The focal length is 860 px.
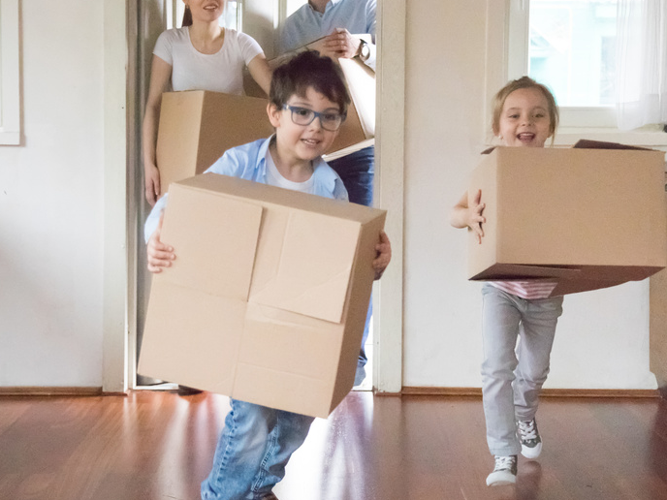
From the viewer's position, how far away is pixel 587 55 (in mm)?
2941

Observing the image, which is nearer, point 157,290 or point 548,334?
point 157,290

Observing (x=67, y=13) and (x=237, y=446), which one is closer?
(x=237, y=446)

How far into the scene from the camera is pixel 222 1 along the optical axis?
2.82 m

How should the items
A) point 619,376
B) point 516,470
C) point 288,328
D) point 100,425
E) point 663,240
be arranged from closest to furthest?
point 288,328 < point 663,240 < point 516,470 < point 100,425 < point 619,376

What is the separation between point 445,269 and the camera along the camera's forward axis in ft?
9.61

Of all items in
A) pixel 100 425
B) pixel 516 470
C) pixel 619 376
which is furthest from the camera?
pixel 619 376

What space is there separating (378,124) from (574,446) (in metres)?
1.18

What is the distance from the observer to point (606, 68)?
2944 millimetres

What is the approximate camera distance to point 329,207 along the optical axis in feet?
4.89

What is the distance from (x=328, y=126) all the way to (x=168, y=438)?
110cm

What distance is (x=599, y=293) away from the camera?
9.65ft

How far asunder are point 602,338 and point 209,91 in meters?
1.55

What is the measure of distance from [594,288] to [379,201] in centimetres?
97

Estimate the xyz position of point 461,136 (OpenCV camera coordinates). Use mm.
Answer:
(430, -382, 2894)

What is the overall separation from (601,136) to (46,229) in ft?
6.19

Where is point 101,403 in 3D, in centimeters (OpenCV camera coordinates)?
(-75, 50, 277)

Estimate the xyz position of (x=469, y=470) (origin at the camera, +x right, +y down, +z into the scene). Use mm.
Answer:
(343, 555, 2206)

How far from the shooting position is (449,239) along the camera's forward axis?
292 centimetres

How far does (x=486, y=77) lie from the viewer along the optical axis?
2.87 meters

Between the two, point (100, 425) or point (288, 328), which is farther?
point (100, 425)

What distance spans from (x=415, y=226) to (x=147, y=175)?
907 millimetres

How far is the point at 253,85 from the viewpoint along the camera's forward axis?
10.1 feet
